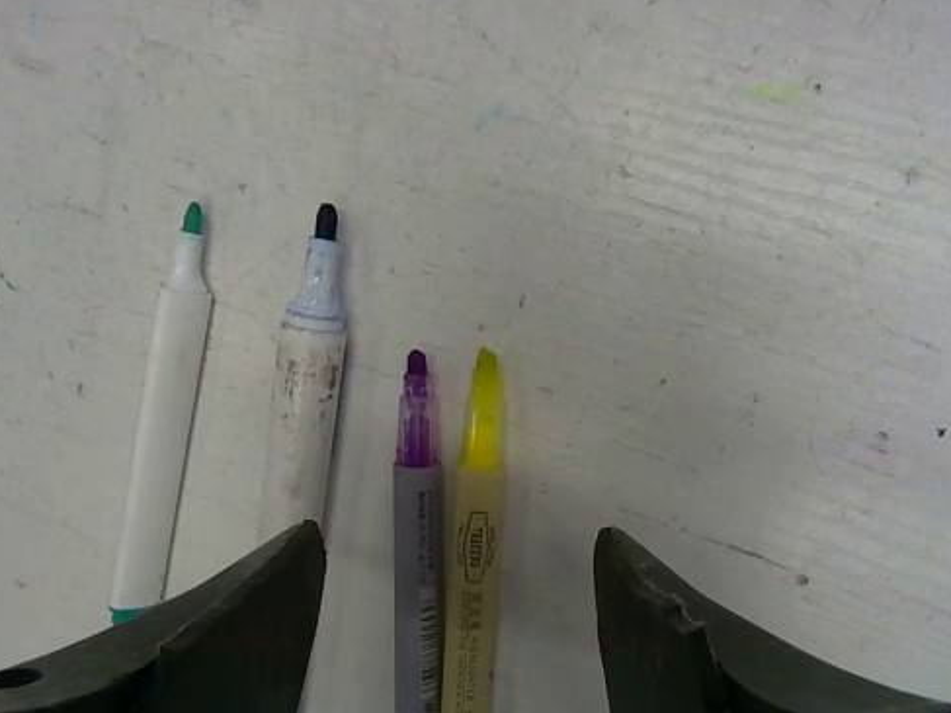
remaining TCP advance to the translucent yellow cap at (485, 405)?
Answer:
The translucent yellow cap at (485, 405) is 3.4cm ahead.
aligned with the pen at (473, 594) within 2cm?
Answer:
No
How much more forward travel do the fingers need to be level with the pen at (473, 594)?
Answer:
Looks like 0.6cm.
